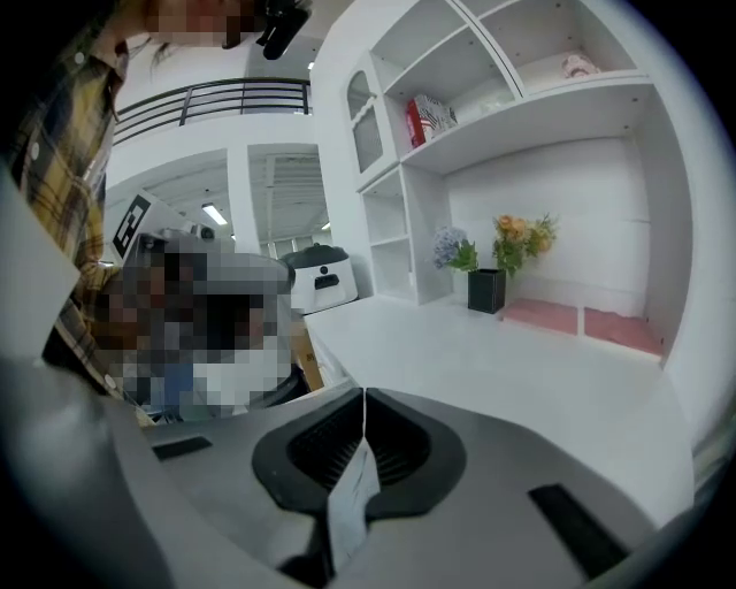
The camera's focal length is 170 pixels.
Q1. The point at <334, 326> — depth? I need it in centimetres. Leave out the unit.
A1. 56.2

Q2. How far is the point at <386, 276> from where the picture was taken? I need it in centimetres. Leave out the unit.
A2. 84.5

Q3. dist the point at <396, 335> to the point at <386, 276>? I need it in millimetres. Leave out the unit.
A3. 459

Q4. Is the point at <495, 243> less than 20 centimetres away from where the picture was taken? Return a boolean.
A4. false

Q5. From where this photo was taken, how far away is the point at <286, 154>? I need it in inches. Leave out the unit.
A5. 62.4

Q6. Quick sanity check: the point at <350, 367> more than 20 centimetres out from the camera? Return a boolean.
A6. true

